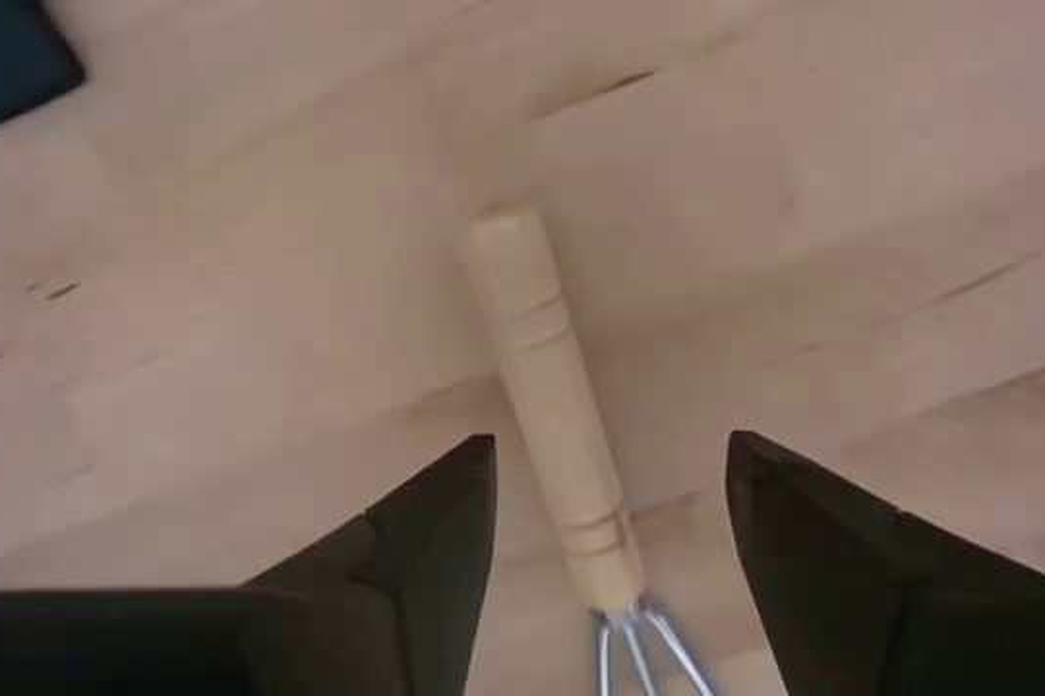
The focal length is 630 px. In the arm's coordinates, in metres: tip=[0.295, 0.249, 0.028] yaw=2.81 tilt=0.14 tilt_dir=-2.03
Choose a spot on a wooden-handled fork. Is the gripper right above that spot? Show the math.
Wooden-handled fork: at (552, 418)
Spot straight below the gripper: (603, 412)
Error right in the picture ≈ -0.012 m
Error up in the picture ≈ 0.000 m
Picture right, in the arm's axes = (cos(yaw), sin(yaw)) = (cos(2.81), sin(2.81)) = (-0.946, 0.326)
Picture up, in the arm's axes = (-sin(yaw), cos(yaw)) = (-0.326, -0.946)
Move = error right · picture right + error up · picture up = -0.012 · (-0.946, 0.326) + 0.000 · (-0.326, -0.946) = (0.011, -0.004) m
Target = tip + move = (0.295, 0.249) + (0.011, -0.004) = (0.306, 0.245) m
Distance to move = √(0.011² + (-0.004)²) = 0.012 m
Lined up (within 0.02 m)? 0.012 < 0.02, so yes
